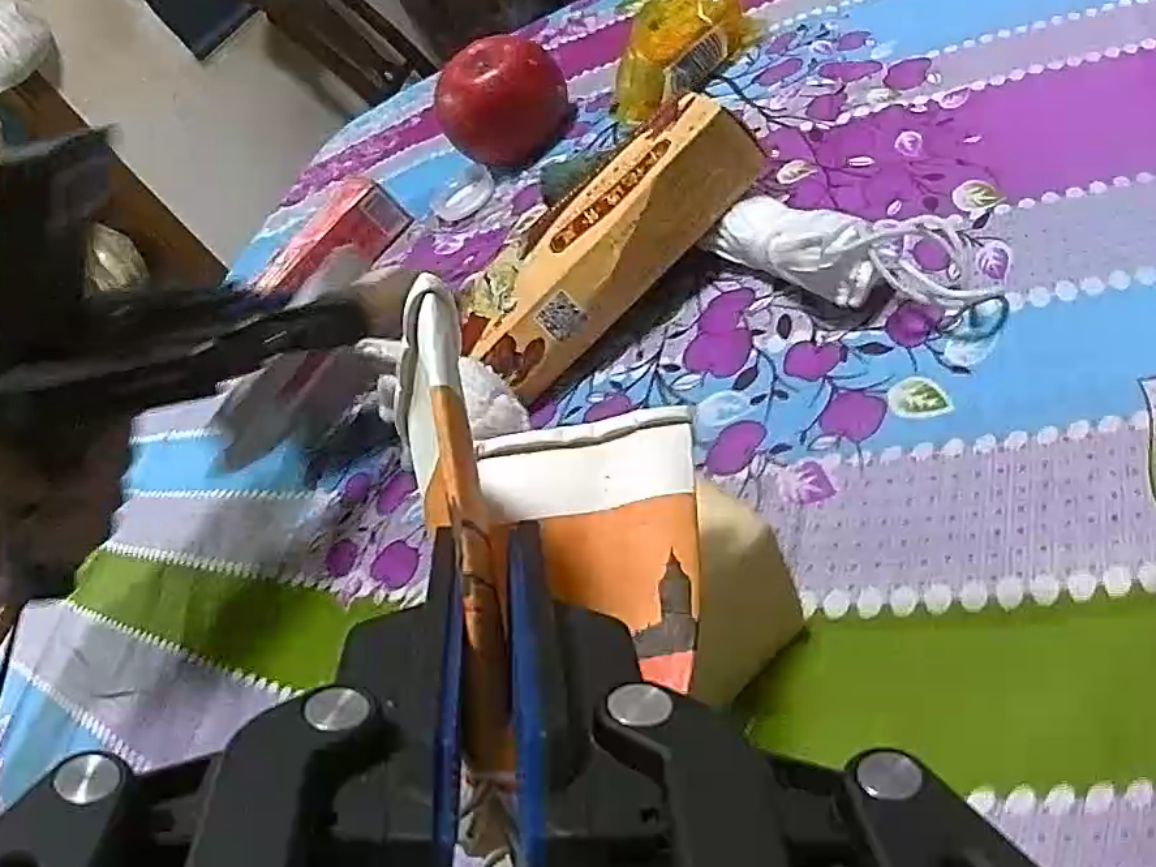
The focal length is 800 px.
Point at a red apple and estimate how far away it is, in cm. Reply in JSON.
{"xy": [501, 101], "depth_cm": 42.8}
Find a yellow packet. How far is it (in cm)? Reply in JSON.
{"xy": [690, 24], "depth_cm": 37.2}
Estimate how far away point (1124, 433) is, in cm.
14.5
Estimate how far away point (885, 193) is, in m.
0.252
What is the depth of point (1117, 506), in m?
0.136
